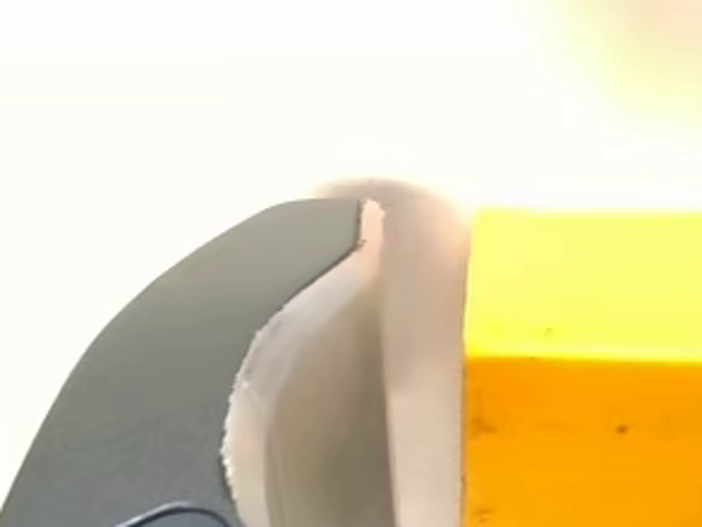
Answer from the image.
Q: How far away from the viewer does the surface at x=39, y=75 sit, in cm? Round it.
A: 15 centimeters.
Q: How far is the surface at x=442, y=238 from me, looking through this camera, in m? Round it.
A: 0.15 meters.
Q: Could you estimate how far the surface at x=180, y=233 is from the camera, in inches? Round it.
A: 6 inches.
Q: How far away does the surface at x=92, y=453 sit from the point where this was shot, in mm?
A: 82 millimeters.
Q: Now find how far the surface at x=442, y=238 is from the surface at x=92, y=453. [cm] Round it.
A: 8 centimeters.
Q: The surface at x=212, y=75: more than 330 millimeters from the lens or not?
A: Nope.
